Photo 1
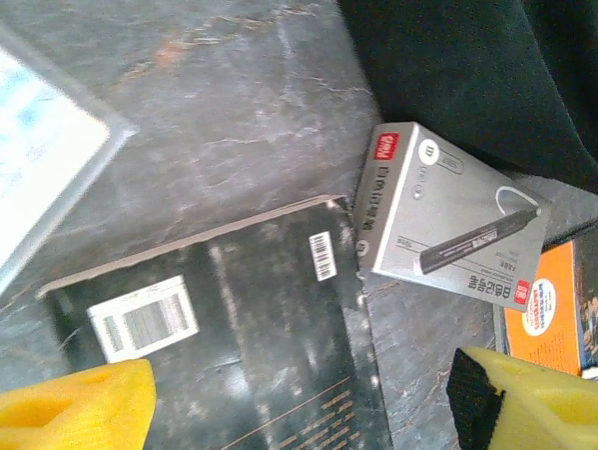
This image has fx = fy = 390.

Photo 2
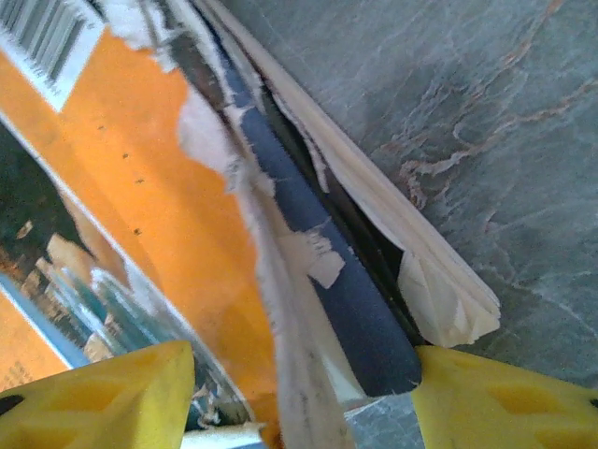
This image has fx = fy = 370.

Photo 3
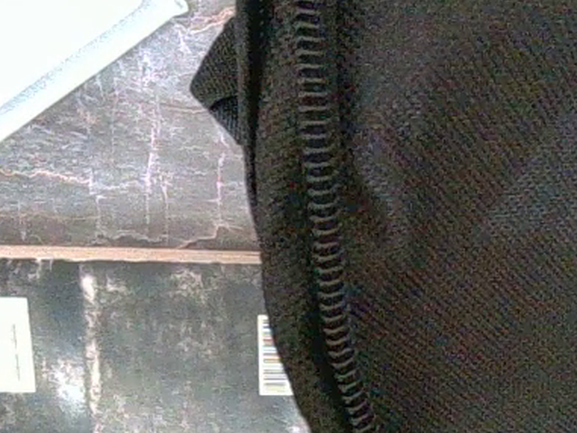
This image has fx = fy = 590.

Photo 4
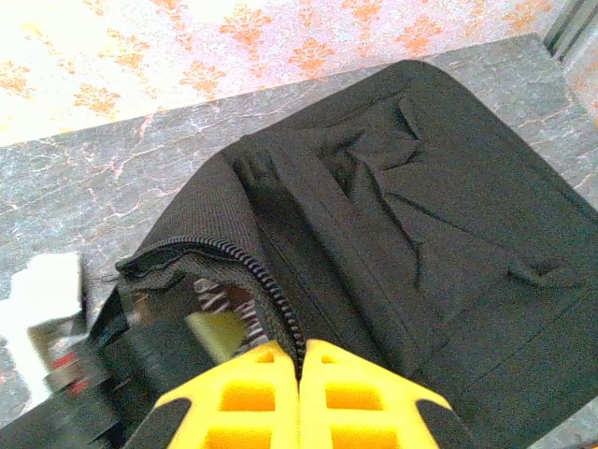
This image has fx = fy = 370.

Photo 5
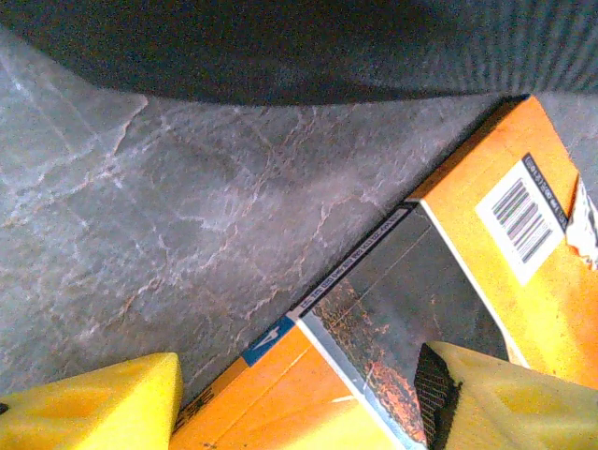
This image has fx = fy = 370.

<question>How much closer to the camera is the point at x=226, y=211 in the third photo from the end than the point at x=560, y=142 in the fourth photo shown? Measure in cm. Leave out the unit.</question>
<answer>24.7</answer>
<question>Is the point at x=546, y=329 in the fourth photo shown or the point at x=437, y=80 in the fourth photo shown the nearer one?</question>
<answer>point at x=546, y=329 in the fourth photo shown</answer>
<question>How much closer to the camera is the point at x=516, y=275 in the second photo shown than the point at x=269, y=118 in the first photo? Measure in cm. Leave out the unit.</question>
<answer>12.4</answer>
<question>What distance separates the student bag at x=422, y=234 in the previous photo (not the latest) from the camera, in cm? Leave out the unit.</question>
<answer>37.3</answer>
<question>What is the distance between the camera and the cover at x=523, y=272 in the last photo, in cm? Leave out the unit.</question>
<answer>13.0</answer>
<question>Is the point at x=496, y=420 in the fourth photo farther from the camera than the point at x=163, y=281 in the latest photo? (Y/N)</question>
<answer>Y.</answer>
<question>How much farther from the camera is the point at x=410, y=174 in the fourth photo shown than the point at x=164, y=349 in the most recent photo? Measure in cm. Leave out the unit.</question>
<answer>31.0</answer>
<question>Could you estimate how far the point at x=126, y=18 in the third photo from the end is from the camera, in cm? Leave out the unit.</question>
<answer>17.9</answer>
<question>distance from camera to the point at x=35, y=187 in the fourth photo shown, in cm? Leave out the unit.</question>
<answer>47.3</answer>
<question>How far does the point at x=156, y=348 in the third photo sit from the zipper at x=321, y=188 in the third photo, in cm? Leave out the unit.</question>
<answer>11.0</answer>
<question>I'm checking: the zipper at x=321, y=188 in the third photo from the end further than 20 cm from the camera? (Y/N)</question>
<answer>N.</answer>
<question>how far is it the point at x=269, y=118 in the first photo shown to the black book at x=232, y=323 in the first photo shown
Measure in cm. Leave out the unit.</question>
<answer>10.6</answer>
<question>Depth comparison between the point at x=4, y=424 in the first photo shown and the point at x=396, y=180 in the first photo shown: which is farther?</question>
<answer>point at x=396, y=180 in the first photo shown</answer>
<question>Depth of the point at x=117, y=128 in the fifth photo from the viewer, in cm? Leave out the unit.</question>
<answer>8.9</answer>
